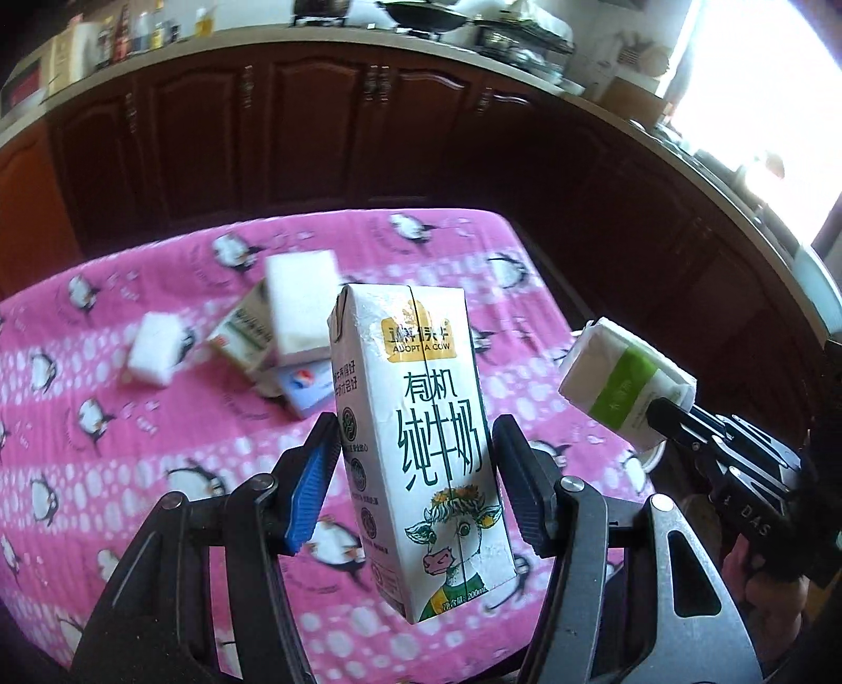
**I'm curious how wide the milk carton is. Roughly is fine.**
5 cm.

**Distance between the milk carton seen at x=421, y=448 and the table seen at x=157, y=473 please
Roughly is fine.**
23 cm.

